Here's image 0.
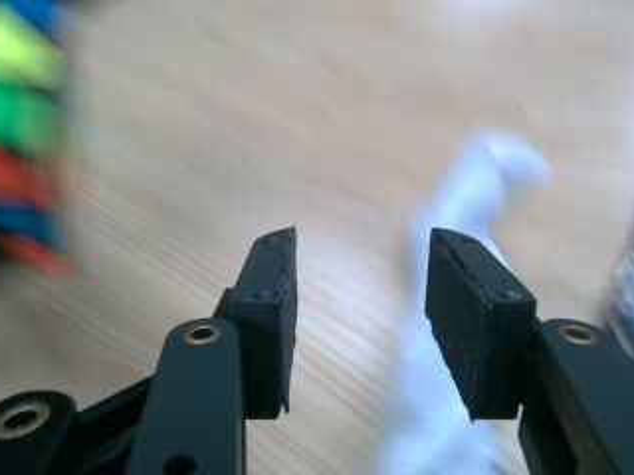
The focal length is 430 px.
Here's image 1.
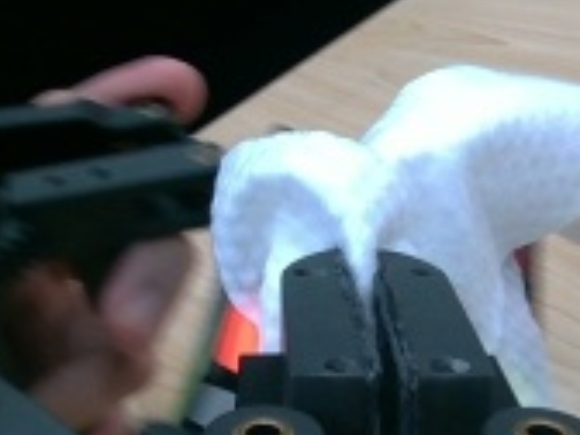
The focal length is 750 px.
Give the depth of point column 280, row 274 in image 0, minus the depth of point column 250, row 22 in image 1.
-955 mm
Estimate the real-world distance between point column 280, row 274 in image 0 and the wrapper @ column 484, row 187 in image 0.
155 mm
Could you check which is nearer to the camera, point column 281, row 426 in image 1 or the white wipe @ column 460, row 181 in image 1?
Point column 281, row 426 in image 1
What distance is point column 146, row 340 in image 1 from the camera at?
174 mm
